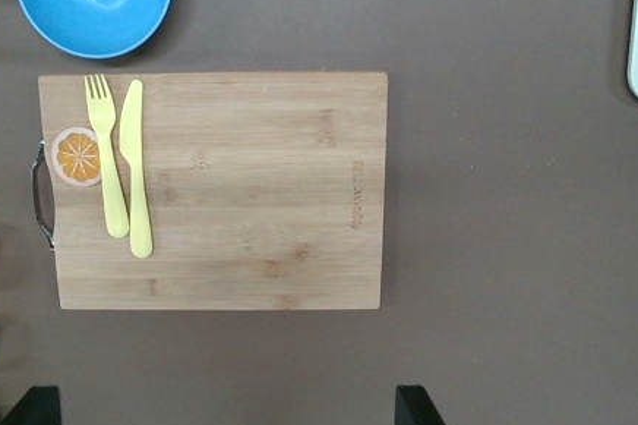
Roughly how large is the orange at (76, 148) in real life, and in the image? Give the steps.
True span ≈ 5.5 cm
Edge pixels: (76, 128), (76, 185)
Apparent span = 185 - 128 = 57 px
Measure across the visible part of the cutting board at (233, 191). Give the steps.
True span ≈ 32.4 cm
Edge pixels: (53, 191), (384, 191)
Apparent span = 384 - 53 = 331 px
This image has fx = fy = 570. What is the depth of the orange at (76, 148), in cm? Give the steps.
Distance = focal length × true span / apparent span = 570 × 5.5 / 57 = 55.0 cm
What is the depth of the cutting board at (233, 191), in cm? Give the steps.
Distance = focal length × true span / apparent span = 570 × 32.4 / 331 = 55.8 cm
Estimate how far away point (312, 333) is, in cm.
59.8
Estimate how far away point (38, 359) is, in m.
0.609
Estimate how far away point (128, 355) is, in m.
0.607
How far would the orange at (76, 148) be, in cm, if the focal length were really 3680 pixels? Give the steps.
Distance = focal length × true span / apparent span = 3680 × 5.5 / 57 = 355.1 cm
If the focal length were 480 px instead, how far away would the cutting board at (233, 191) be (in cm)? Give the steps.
Distance = focal length × true span / apparent span = 480 × 32.4 / 331 = 47.0 cm
